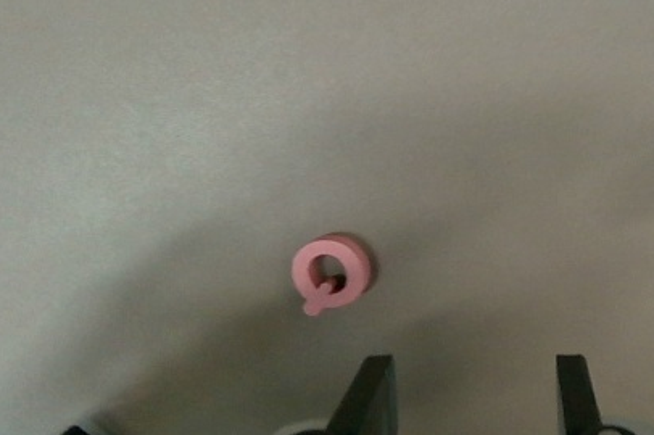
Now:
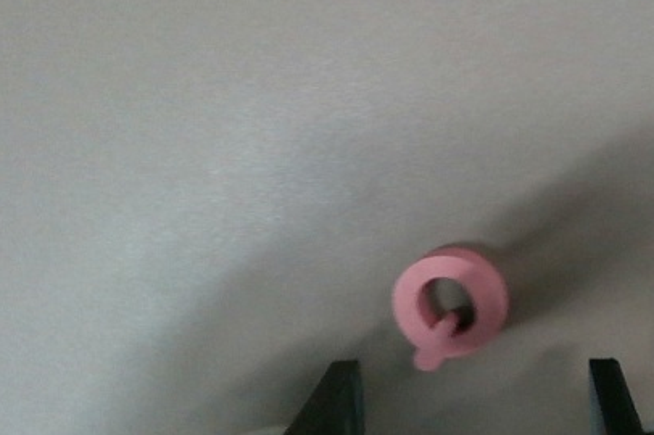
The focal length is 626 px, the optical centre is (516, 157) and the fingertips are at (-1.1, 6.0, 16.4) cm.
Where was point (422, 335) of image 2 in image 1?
[310, 292]
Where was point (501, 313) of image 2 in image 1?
[365, 280]
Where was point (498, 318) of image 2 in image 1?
[363, 283]
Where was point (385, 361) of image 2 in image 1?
[282, 307]
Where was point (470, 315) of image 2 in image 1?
[343, 281]
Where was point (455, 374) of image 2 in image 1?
[330, 317]
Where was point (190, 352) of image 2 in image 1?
[137, 292]
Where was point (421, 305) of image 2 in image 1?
[311, 272]
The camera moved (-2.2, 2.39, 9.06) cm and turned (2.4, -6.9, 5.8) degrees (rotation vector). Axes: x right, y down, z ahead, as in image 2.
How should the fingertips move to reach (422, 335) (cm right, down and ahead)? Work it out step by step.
In image 1: (310, 292)
Lens distortion: small, but there's too little parallax to triangulate reliably
Estimated depth ≈ 18.3 cm
Right of the camera = (x - centre x) · depth / focal length = (422 - 516) · 18.3 / 626 = -2.7 cm
Down from the camera = (y - centre y) · depth / focal length = (335 - 157) · 18.3 / 626 = 5.2 cm
From the fingertips = (right, down, depth) - fingertips = (-2.7, 5.2, 18.3) - (-1.1, 6.0, 16.4) = (-1.6, -0.8, 1.9) cm
Between the fingers? no
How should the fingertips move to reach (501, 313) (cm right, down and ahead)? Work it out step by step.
In image 1: (365, 280)
Lens distortion: small
Without the rotation = (365, 280) rotated by (-2.4, 6.9, -5.8) degrees = (456, 315)
Parallax in x = 456 - 501 = -45 px
Pixels from centre = 456 - 516 = -60 px
Depth = (focal length · move right - pixels from centre · move ahead) / parallax = (626 · (-2.2) - (-60) · 9.06) / (-45) = (-1377.2 - (-543.6)) / (-45) = -833.6 / (-45) = 18.5 cm
Right of the camera = (x - centre x) · depth / focal length = (501 - 516) · 18.5 / 626 = -0.4 cm
Down from the camera = (y - centre y) · depth / focal length = (313 - 157) · 18.5 / 626 = 4.6 cm
From the fingertips = (right, down, depth) - fingertips = (-0.4, 4.6, 18.5) - (-1.1, 6.0, 16.4) = (0.7, -1.4, 2.1) cm
Between the fingers? no
